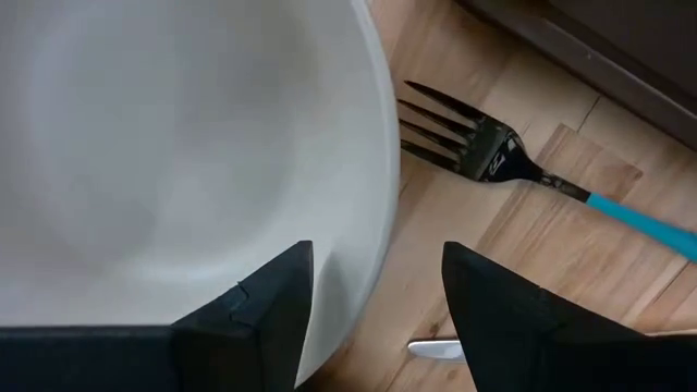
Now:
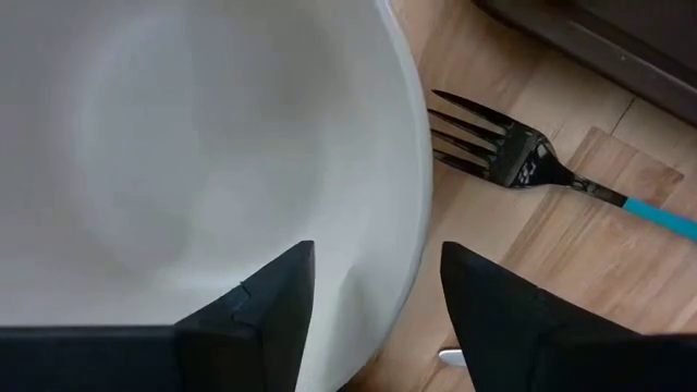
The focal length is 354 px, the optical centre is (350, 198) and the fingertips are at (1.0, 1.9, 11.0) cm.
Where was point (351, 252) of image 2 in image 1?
[319, 243]
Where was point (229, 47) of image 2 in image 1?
[198, 31]
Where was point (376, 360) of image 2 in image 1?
[346, 350]
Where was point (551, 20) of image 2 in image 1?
[525, 16]
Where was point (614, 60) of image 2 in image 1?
[582, 58]
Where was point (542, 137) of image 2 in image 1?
[512, 132]
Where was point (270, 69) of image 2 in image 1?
[241, 55]
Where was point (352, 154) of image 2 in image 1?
[322, 144]
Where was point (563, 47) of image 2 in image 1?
[534, 43]
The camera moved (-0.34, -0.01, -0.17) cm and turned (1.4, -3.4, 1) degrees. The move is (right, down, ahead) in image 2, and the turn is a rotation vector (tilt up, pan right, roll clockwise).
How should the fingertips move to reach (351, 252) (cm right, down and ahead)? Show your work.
Match in image 1: (319, 243)
Lens distortion: small
With the camera's turn undone = (319, 243) rotated by (-1.4, 3.4, -1) degrees = (341, 252)
Parallax in x = 341 − 351 = -10 px
Pixels from centre = 341 − 350 = -9 px
Depth = (focal length × move right − pixels from centre × move ahead) ÷ parallax = (354 × (-0.34) − (-9) × (-0.17)) ÷ (-10) = (-120.36 − 1.53) ÷ (-10) = -121.89 ÷ (-10) = 12.2 cm
Right of the camera = (x − centre x) × depth ÷ focal length = (351 − 350) × 12.2 ÷ 354 = 0.0 cm
Down from the camera = (y − centre y) × depth ÷ focal length = (252 − 198) × 12.2 ÷ 354 = 1.9 cm
Offset = (right, down, depth) − fingertips = (0.0, 1.9, 12.2) − (1.0, 1.9, 11.0) = (-1.0, 0.0, 1.2) cm
Would the fingertips close on that exact spot? maybe
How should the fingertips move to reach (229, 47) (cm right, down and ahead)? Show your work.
Match in image 1: (198, 31)
Lens distortion: small
With the camera's turn undone = (198, 31) rotated by (-1.4, 3.4, -1) degrees = (221, 48)
Parallax in x = 221 − 229 = -8 px, too small to triangulate
Estimated depth ≈ 13.8 cm
Right of the camera = (x − centre x) × depth ÷ focal length = (229 − 350) × 13.8 ÷ 354 = -4.7 cm
Down from the camera = (y − centre y) × depth ÷ focal length = (47 − 198) × 13.8 ÷ 354 = -5.9 cm
Offset = (right, down, depth) − fingertips = (-4.7, -5.9, 13.8) − (1.0, 1.9, 11.0) = (-5.7, -7.8, 2.8) cm
Would the fingertips close on that exact spot? no
